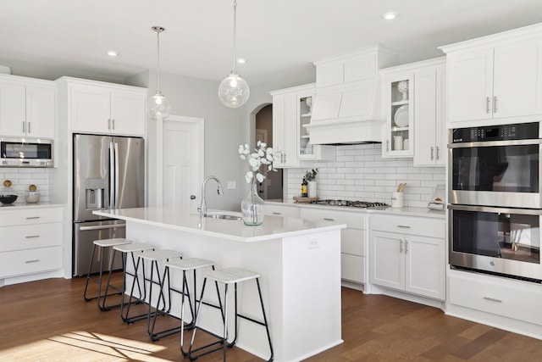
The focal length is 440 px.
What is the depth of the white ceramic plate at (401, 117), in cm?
478.1
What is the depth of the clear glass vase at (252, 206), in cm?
319.7
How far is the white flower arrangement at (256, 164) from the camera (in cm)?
313.3
